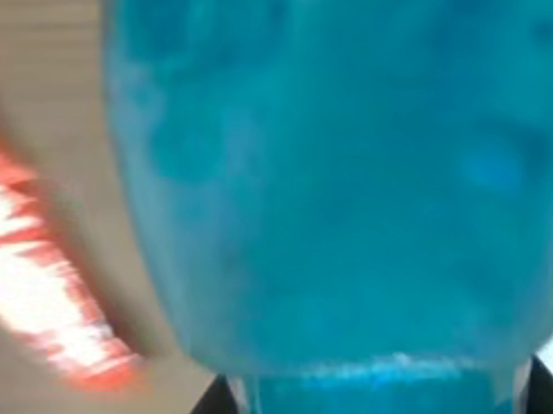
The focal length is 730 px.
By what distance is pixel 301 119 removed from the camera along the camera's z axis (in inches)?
2.46

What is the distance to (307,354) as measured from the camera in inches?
2.62

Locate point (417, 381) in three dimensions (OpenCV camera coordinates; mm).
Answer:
(13, 16, 66)

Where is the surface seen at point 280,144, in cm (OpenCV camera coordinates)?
(0.1, -0.6, 6.3)

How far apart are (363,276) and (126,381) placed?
197 mm

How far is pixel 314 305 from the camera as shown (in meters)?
0.065

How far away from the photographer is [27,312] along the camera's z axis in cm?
22.4

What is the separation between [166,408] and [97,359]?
4.6 cm

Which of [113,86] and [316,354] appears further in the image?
[113,86]

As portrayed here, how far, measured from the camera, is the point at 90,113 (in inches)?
6.77

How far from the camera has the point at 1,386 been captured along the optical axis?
11.87 inches

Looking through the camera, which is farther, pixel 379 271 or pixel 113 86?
pixel 113 86

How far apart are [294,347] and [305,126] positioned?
2.0 cm

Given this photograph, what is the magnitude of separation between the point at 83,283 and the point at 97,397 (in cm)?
7.8

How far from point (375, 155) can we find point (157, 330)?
7.18 inches

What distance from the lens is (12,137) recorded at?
0.188 metres

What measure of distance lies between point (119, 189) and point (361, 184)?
0.444ft

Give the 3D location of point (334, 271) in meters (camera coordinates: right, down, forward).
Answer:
(0.005, 0.006, 0.064)

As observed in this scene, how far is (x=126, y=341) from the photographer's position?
241 mm

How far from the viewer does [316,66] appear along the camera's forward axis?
62mm
